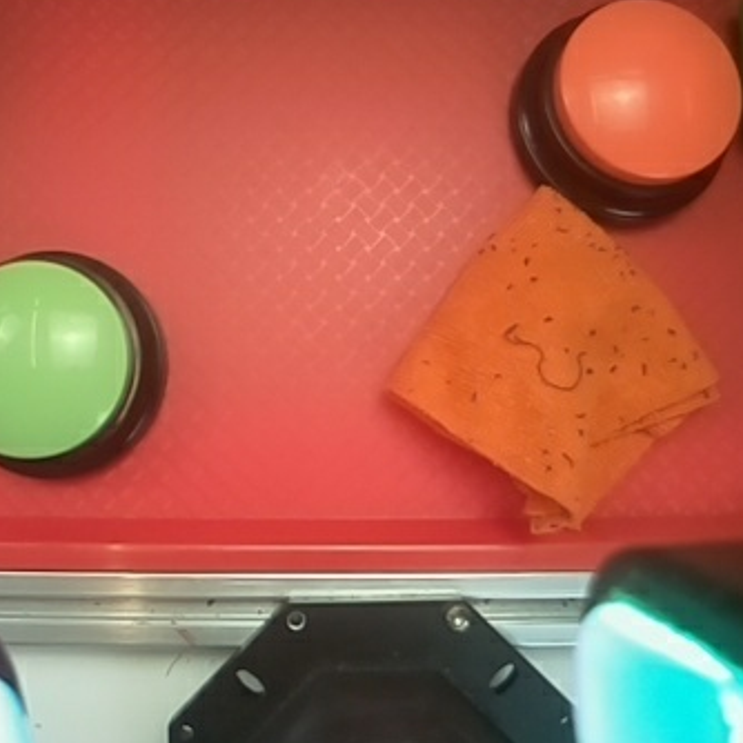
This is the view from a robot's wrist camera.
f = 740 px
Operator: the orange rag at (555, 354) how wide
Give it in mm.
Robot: 102 mm
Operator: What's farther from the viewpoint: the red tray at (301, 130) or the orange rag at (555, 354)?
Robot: the red tray
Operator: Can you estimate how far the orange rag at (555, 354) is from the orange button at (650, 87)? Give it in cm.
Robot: 10.6 cm
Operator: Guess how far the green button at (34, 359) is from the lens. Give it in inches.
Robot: 10.1 in
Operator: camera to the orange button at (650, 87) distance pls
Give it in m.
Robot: 0.261 m
